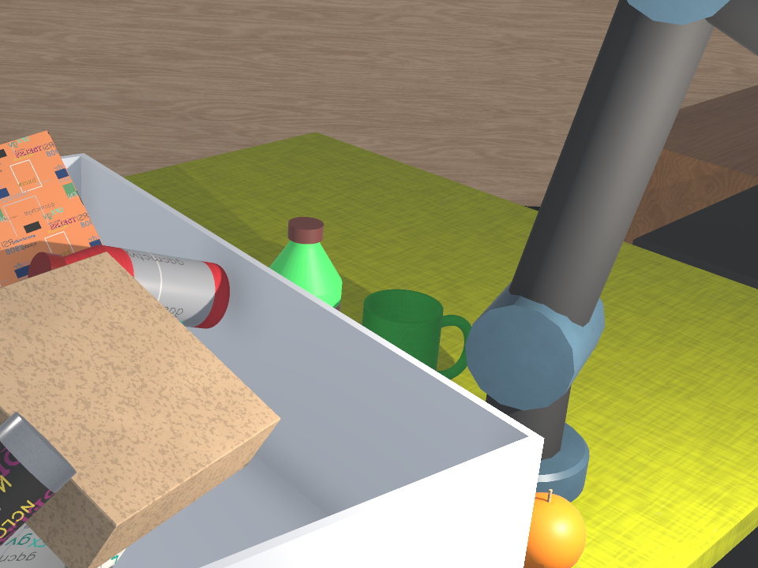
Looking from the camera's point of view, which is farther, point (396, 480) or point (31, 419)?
point (396, 480)

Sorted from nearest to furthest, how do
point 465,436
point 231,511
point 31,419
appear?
point 31,419 → point 465,436 → point 231,511

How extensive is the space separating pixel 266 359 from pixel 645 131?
339 mm

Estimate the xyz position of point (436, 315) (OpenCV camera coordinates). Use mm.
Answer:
(51, 28, 1076)

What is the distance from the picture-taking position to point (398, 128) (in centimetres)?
377.9

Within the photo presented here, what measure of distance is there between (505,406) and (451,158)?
2.941m

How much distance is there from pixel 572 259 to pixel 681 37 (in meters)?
0.177

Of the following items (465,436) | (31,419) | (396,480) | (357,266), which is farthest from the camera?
(357,266)

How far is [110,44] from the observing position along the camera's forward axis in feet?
11.719

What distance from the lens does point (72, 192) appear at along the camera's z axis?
0.922 m

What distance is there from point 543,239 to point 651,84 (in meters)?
0.141

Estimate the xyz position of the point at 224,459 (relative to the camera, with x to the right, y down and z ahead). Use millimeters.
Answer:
(-95, 108, 736)

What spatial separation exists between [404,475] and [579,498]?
20.8cm

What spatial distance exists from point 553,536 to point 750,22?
0.372m

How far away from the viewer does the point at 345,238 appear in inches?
57.12

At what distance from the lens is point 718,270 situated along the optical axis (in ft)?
5.430

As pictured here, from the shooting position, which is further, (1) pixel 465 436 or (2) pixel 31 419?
(1) pixel 465 436

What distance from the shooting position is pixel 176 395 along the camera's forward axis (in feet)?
2.441

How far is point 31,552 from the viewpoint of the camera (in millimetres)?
706

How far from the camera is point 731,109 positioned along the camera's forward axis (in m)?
3.140

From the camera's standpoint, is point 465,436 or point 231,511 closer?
point 465,436

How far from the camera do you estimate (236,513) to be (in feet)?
2.999

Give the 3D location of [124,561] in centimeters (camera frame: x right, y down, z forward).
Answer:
(-18.0, 19.6, 85.1)
